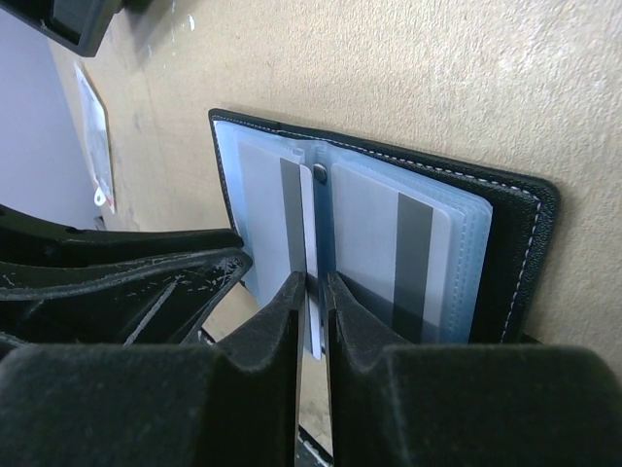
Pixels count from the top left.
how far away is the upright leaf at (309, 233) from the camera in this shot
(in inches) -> 5.4 inches.
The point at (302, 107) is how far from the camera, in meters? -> 0.142 meters.
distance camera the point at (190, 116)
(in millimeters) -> 223 millimeters.
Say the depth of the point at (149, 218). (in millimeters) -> 379 millimeters.
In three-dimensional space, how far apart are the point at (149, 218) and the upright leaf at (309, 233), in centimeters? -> 29.3 centimeters.
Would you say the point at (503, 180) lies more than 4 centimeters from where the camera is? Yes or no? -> Yes.
